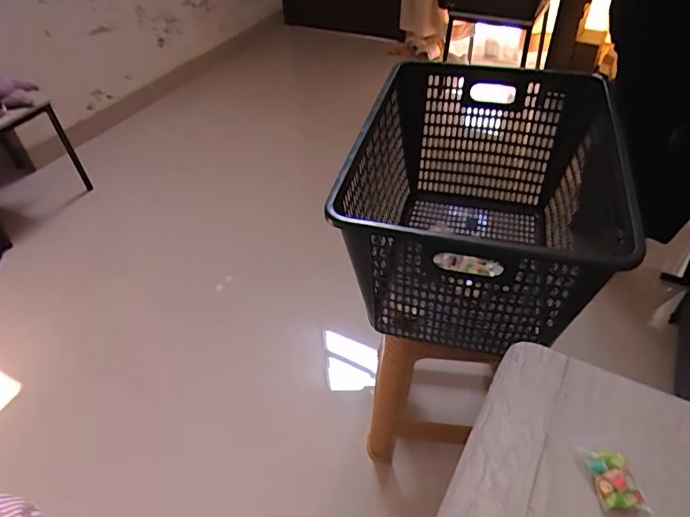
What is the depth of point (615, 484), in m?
0.45
